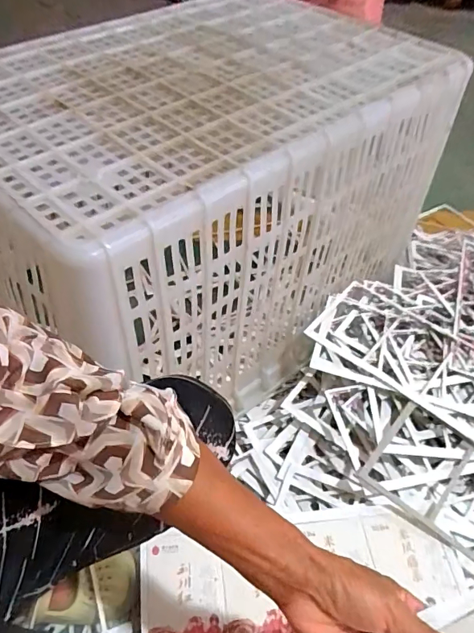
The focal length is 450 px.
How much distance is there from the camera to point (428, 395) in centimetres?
69.0

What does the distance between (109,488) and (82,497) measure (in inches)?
0.99

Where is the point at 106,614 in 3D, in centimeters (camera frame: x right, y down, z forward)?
(-16.2, 37.2, 49.3)

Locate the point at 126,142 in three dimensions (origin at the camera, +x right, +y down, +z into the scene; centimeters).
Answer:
(-12.6, -18.5, 52.4)

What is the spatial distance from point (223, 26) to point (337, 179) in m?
0.359

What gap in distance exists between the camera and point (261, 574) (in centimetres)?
30.1

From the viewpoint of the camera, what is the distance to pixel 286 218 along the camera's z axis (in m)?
0.573

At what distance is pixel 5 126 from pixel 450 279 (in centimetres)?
78.0

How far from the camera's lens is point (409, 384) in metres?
0.696

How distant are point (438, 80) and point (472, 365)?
1.329 feet

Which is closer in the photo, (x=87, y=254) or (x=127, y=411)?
(x=127, y=411)

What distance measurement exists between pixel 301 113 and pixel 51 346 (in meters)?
0.441

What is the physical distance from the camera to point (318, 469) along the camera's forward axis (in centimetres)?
65.3

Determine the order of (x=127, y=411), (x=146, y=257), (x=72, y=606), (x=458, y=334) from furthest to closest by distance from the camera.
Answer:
(x=458, y=334) > (x=72, y=606) > (x=146, y=257) > (x=127, y=411)

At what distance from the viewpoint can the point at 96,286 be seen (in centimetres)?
41.5

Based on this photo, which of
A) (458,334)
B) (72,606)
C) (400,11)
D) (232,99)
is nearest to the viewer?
(72,606)

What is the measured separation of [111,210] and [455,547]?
1.850ft

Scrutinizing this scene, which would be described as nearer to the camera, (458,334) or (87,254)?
(87,254)

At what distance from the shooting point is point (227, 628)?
19.06 inches

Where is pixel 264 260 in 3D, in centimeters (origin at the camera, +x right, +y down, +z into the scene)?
(2.9, -6.2, 58.2)

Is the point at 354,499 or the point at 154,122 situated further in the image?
the point at 354,499

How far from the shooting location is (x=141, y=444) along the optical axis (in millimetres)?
288

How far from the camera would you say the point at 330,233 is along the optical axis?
2.292ft
